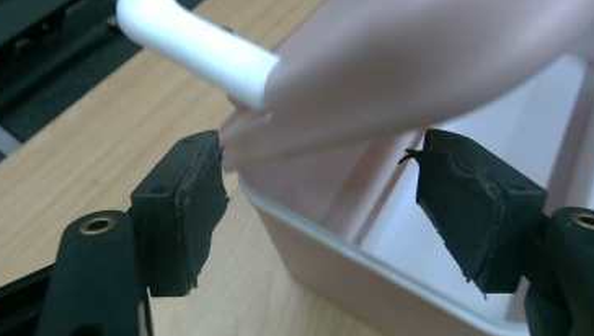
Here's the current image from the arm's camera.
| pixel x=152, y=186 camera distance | 8 cm |
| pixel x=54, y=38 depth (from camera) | 183 cm |
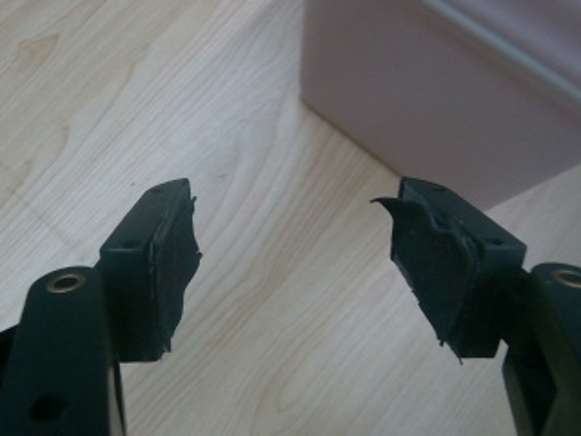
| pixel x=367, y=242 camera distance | 25 cm |
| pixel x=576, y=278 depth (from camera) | 7 cm |
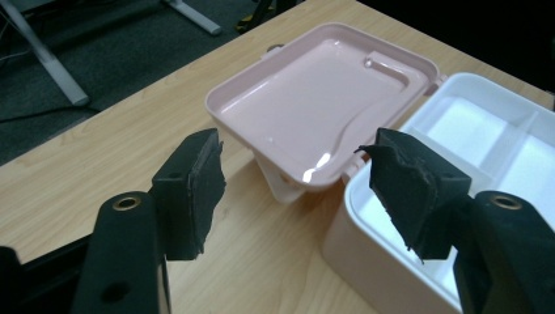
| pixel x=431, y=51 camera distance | 52 cm |
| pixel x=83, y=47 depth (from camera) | 150 cm |
